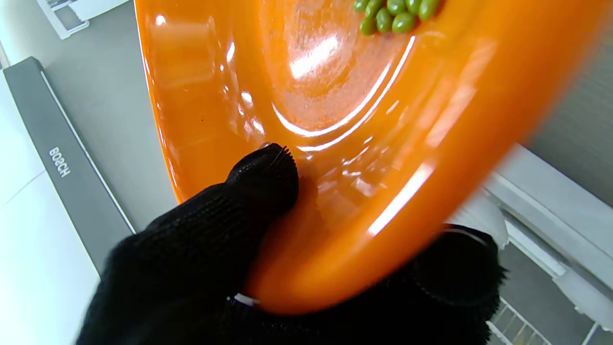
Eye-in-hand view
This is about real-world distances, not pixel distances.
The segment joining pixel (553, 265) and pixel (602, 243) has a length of 6.6 cm.
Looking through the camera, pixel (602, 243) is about 27.7 cm away.
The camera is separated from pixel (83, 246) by 29.4 cm.
